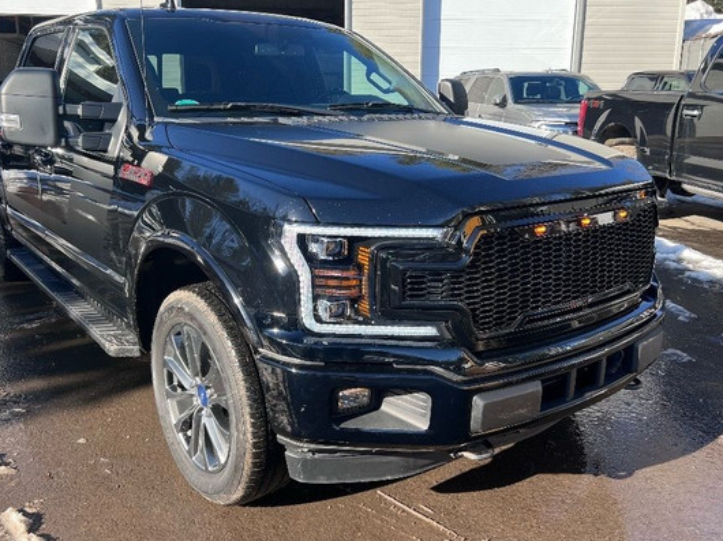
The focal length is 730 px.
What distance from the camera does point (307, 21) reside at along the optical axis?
14.2 feet

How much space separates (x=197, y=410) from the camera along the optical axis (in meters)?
2.95

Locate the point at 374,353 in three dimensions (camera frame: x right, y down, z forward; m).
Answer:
(0.04, 0.26, 2.31)

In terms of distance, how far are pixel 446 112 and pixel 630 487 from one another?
214 centimetres

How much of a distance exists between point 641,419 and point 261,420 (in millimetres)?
2193

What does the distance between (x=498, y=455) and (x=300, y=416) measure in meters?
1.38

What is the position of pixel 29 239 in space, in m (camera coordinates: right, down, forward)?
(-2.26, -0.21, 4.88)

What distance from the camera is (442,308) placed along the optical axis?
235cm

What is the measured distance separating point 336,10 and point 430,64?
7592 millimetres

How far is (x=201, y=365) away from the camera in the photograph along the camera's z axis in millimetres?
2896

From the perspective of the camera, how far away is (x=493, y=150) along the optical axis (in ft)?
9.39

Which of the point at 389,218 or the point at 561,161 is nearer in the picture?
the point at 389,218

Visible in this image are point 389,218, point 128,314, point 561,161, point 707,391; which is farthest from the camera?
point 707,391

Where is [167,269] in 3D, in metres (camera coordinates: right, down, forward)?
(-0.87, -0.01, 3.23)

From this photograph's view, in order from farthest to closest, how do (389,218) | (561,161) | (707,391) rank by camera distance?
(707,391) > (561,161) > (389,218)

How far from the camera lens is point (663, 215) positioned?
9.40 meters

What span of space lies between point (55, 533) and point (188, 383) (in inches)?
28.9

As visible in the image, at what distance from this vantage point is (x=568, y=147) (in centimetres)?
311

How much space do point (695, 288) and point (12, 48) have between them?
2277 centimetres

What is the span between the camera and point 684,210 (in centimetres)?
975

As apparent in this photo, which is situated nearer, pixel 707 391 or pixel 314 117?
pixel 314 117

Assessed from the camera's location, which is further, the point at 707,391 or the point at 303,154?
the point at 707,391

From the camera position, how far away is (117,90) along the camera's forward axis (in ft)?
11.2
